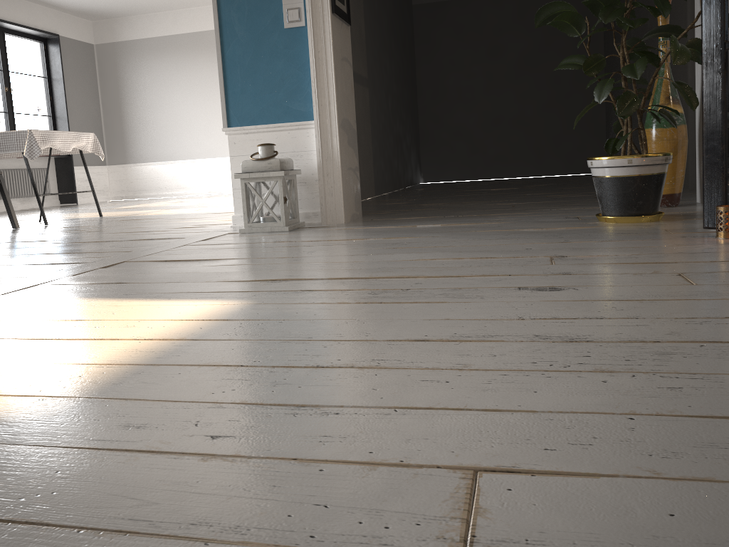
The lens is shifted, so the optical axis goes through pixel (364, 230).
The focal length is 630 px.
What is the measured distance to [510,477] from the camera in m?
0.64

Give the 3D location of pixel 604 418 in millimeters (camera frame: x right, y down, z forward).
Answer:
(293, 229, 768)

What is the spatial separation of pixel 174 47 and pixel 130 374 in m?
10.1

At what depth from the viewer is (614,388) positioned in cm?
86

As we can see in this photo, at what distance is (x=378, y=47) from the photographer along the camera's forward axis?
6.81 meters

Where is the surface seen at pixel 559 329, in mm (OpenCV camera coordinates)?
(362, 184, 1171)

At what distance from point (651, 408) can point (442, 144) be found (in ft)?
28.8

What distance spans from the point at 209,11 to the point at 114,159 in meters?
2.98

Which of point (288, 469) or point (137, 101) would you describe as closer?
point (288, 469)

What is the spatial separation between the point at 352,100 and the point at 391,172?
135 inches

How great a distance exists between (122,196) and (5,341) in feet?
32.9

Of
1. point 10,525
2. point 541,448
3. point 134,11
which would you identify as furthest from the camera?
point 134,11

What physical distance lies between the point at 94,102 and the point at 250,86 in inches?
313

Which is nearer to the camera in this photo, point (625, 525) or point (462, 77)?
point (625, 525)

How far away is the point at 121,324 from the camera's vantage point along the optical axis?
1435 mm

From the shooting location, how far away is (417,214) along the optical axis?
3.92 m

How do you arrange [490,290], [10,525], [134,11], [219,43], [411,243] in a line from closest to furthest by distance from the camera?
[10,525] → [490,290] → [411,243] → [219,43] → [134,11]

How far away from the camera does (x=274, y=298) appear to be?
5.34 feet

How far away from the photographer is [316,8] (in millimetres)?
3499

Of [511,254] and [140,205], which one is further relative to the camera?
[140,205]

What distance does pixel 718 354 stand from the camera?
0.98 metres

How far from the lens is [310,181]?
12.0 feet

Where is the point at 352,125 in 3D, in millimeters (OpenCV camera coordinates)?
(-72, -643, 3868)
